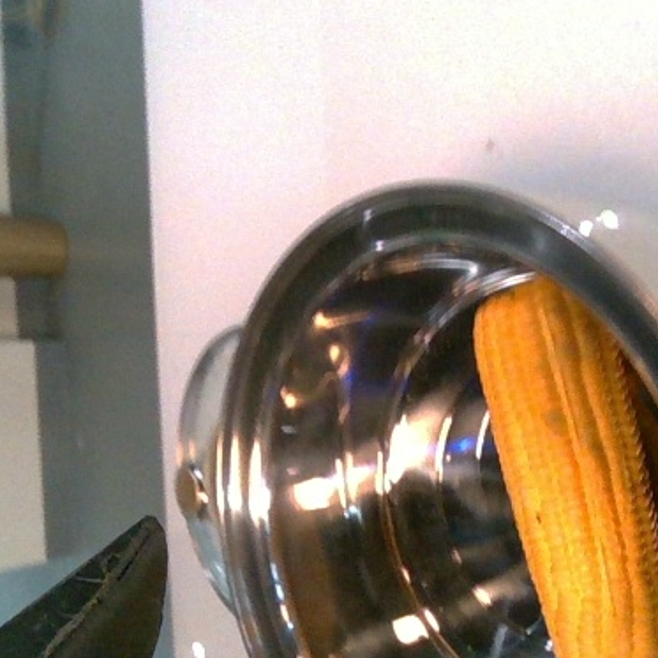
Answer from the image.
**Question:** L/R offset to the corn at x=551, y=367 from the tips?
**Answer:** right by 4.6 centimeters

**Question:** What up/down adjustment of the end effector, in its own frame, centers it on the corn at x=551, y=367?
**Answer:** down by 4.8 centimeters

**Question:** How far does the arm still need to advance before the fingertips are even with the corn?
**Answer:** 14.3 centimeters

